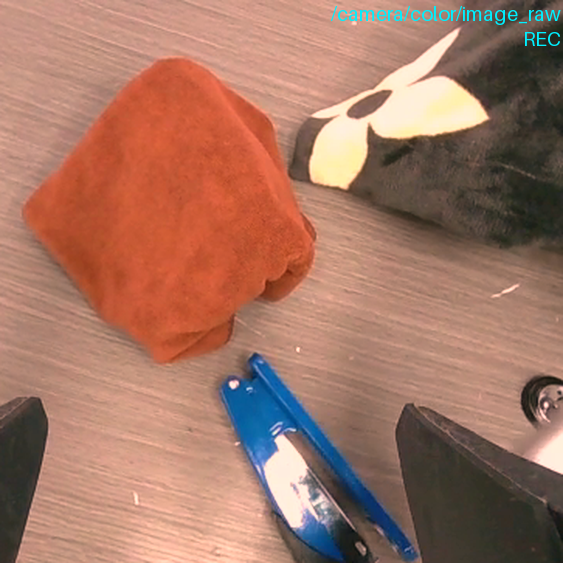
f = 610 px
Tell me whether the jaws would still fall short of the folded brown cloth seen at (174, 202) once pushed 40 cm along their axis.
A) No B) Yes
A
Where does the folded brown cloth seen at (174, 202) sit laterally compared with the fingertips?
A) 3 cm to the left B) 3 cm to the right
A
